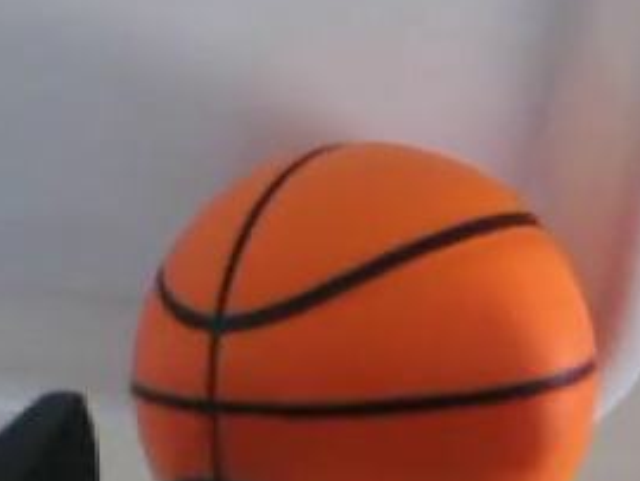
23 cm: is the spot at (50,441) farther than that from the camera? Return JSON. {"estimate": false}
